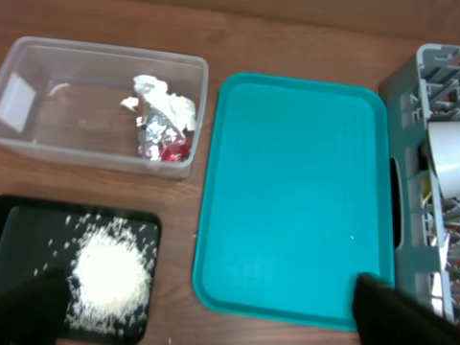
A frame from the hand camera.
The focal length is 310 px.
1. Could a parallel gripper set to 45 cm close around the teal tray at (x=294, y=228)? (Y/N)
Y
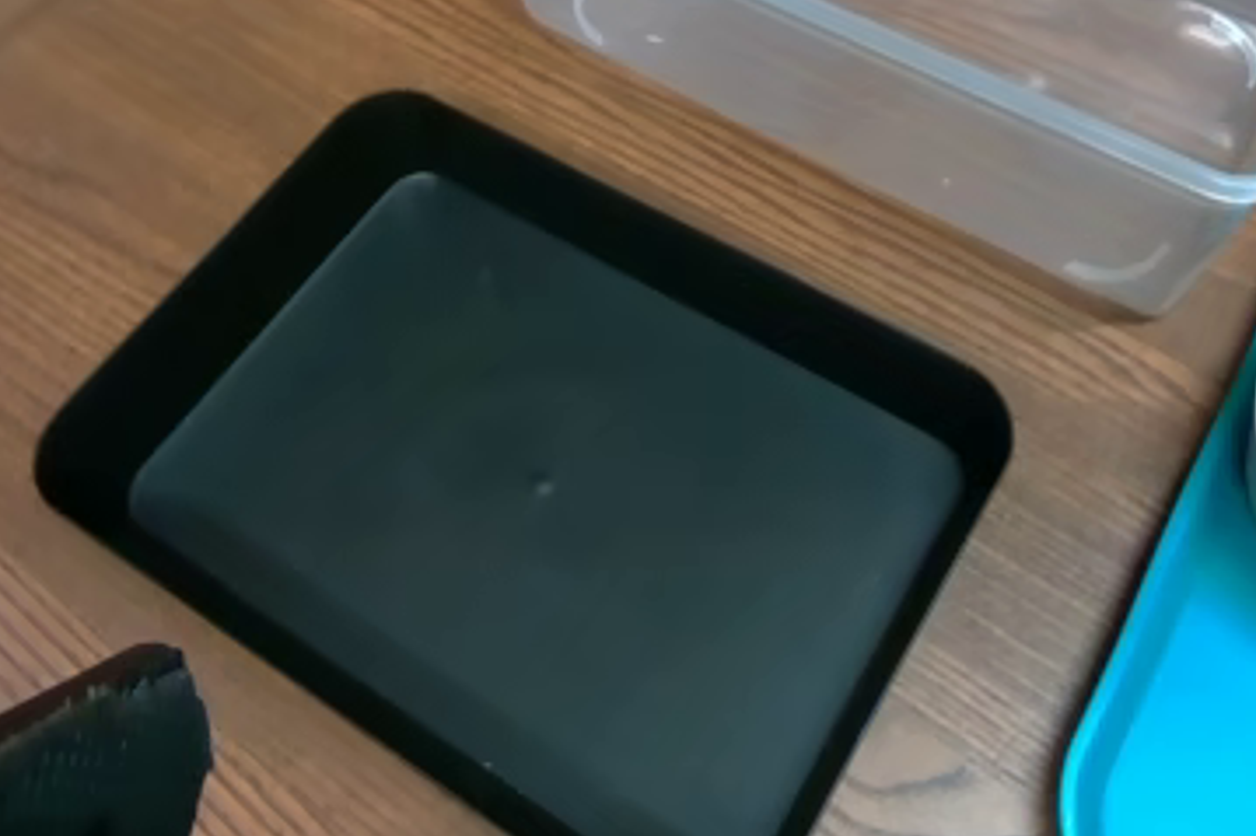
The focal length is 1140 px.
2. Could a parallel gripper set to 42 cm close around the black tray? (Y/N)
Y
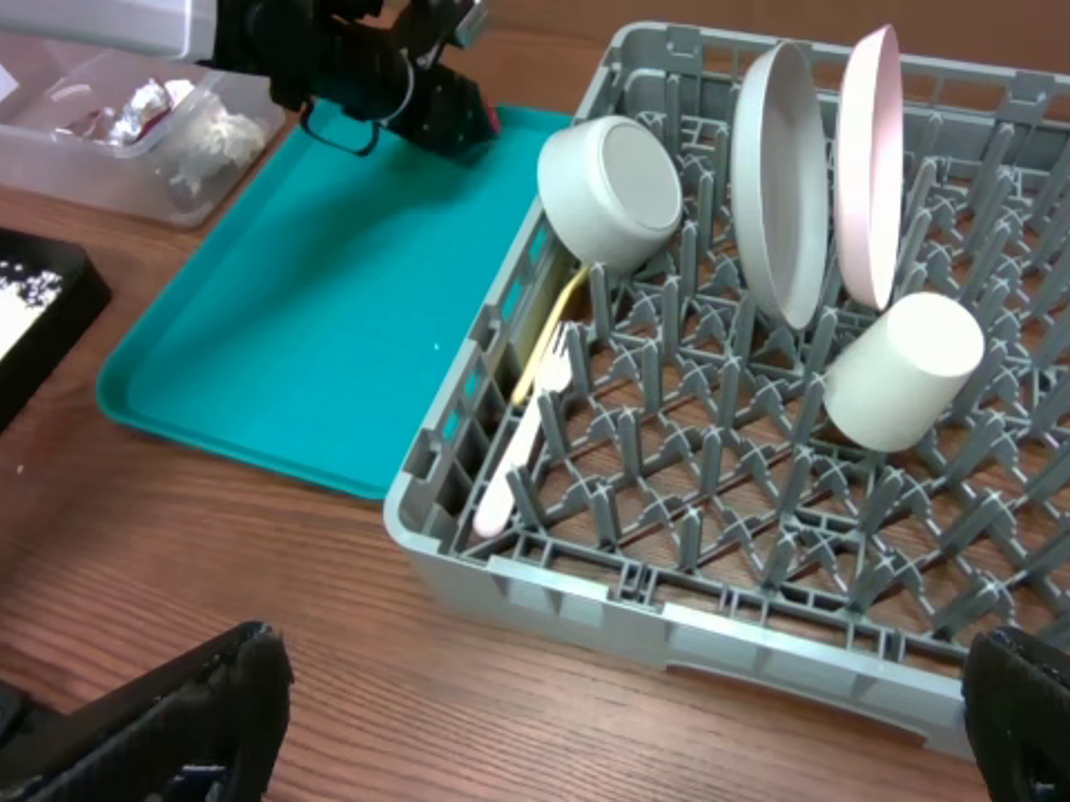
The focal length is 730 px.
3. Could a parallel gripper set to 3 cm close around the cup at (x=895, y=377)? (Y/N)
N
